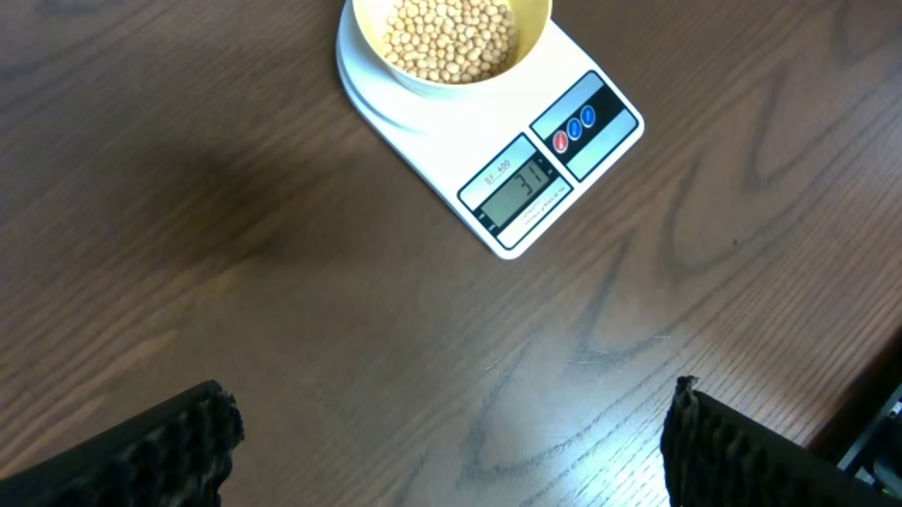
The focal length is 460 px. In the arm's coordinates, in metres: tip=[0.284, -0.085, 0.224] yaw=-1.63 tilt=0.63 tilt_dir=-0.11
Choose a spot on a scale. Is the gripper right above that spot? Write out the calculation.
Scale: pixel (512, 148)
Going straight down, the gripper lands at: (439, 357)
Gap right in the picture ~ 0.049 m
Gap up in the picture ~ 0.147 m
Picture right, in the arm's axes = (cos(yaw), sin(yaw)) = (cos(-1.63), sin(-1.63)) = (-0.059, -0.998)
Picture up, in the arm's axes = (-sin(yaw), cos(yaw)) = (0.998, -0.059)
Move = gap right * picture right + gap up * picture up = 0.049 * (-0.059, -0.998) + 0.147 * (0.998, -0.059) = (0.144, -0.058) m
Target = tip + move = (0.284, -0.085) + (0.144, -0.058) = (0.428, -0.143) m
Distance to move = sqrt(0.144**2 + (-0.058)**2) = 0.155 m
Lined up (within 0.02 m)? 0.155 >= 0.02, so no
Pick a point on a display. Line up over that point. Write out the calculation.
Display: pixel (527, 182)
Going straight down, the gripper lands at: (439, 357)
Gap right in the picture ~ 0.061 m
Gap up in the picture ~ 0.124 m
Picture right, in the arm's axes = (cos(yaw), sin(yaw)) = (cos(-1.63), sin(-1.63)) = (-0.059, -0.998)
Picture up, in the arm's axes = (-sin(yaw), cos(yaw)) = (0.998, -0.059)
Move = gap right * picture right + gap up * picture up = 0.061 * (-0.059, -0.998) + 0.124 * (0.998, -0.059) = (0.120, -0.068) m
Target = tip + move = (0.284, -0.085) + (0.120, -0.068) = (0.404, -0.153) m
Distance to move = sqrt(0.120**2 + (-0.068)**2) = 0.138 m
Already lined up (within 0.02 m)? 0.138 >= 0.02, so no
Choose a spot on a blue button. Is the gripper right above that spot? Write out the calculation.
Blue button: pixel (587, 114)
Going straight down, the gripper lands at: (439, 357)
Gap right in the picture ~ 0.106 m
Gap up in the picture ~ 0.177 m
Picture right, in the arm's axes = (cos(yaw), sin(yaw)) = (cos(-1.63), sin(-1.63)) = (-0.059, -0.998)
Picture up, in the arm's axes = (-sin(yaw), cos(yaw)) = (0.998, -0.059)
Move = gap right * picture right + gap up * picture up = 0.106 * (-0.059, -0.998) + 0.177 * (0.998, -0.059) = (0.170, -0.116) m
Target = tip + move = (0.284, -0.085) + (0.170, -0.116) = (0.454, -0.201) m
Distance to move = sqrt(0.170**2 + (-0.116)**2) = 0.206 m
Lined up (within 0.02 m)? 0.206 >= 0.02, so no
